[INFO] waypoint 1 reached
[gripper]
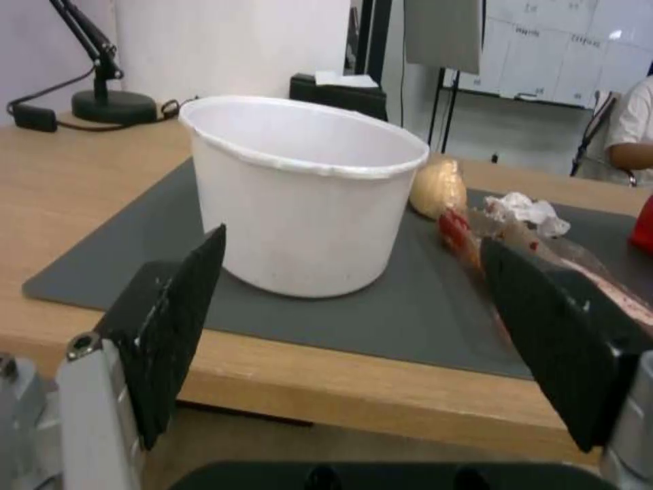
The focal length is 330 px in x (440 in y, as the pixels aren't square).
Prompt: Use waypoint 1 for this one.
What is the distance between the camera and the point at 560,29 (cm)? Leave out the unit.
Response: 251.0

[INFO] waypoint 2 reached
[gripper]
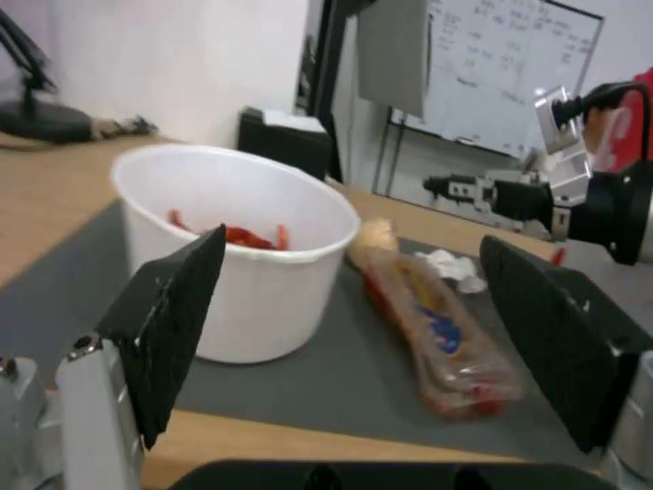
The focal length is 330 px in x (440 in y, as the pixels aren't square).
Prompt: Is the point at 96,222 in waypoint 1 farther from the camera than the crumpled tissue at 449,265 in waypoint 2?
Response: No.

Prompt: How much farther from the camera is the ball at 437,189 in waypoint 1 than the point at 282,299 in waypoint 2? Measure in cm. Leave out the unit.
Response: 16.4

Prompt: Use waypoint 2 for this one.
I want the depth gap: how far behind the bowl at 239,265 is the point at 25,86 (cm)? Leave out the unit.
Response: 34.3

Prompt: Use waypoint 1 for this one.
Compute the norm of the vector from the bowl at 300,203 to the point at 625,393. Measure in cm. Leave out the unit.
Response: 17.9

